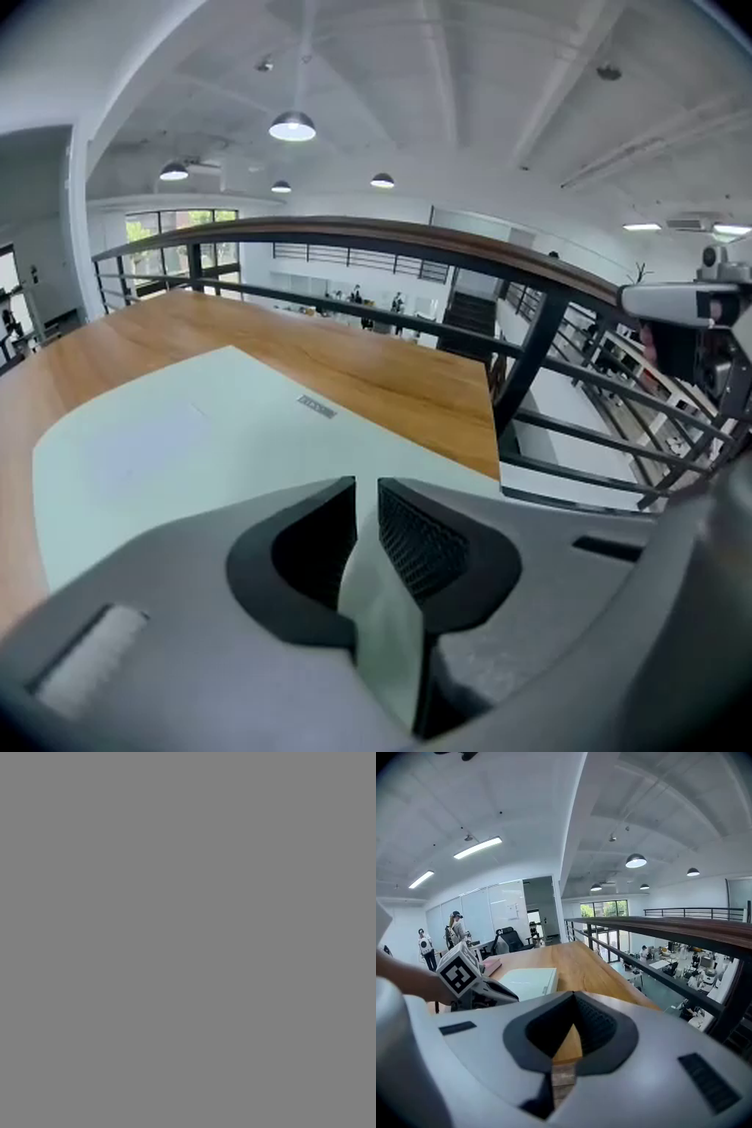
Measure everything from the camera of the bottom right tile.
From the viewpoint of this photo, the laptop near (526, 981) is 0.42 m away.
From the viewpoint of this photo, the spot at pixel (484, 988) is 0.21 m away.
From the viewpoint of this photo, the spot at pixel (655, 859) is 3.29 m away.
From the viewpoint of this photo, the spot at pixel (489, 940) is 2.85 m away.
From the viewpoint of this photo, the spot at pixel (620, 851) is 3.12 m away.
